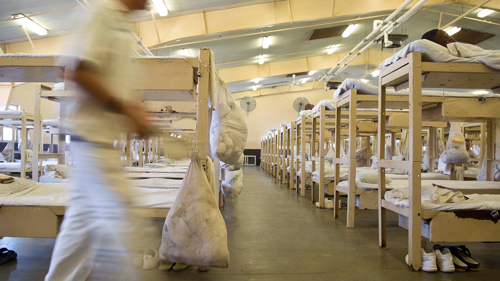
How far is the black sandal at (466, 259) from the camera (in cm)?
231.6
